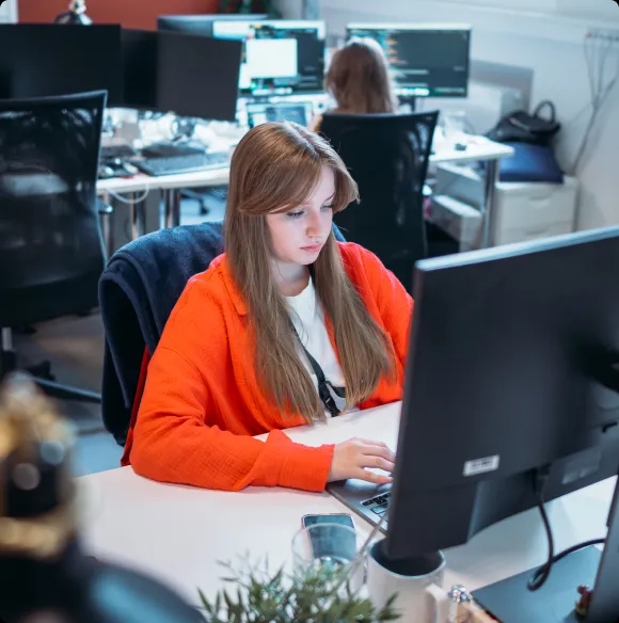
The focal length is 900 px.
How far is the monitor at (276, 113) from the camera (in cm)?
394.1
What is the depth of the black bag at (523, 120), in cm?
426.6
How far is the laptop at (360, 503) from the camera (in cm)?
130.6
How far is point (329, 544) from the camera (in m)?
1.086
